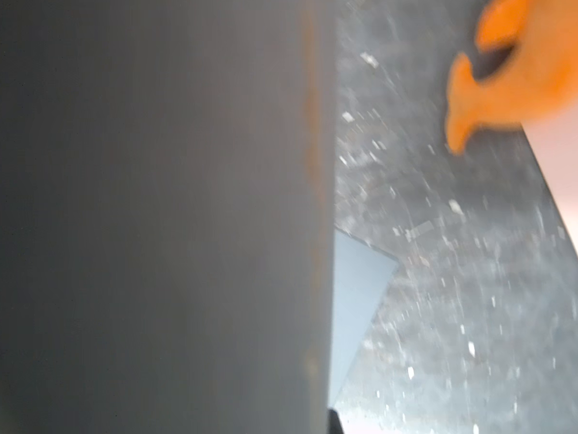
Please tell me whether the surface at (x=357, y=171) or the surface at (x=480, y=306) is farther from the camera.

surface at (x=357, y=171)

Please tell me whether the surface at (x=427, y=4) or the surface at (x=511, y=284) is farther from the camera.

surface at (x=427, y=4)

I'd like the distance from the camera to the surface at (x=412, y=424). Report lengths in centimeters. A rough figure will do. Digits only.

24

Estimate the distance between the camera and the surface at (x=404, y=390). Report lengths in centimeters. A rough figure will do. Digits only.

25

i need the depth for the surface at (x=542, y=361)
Report lengths in centimeters. A rough figure will do. Digits only.

21

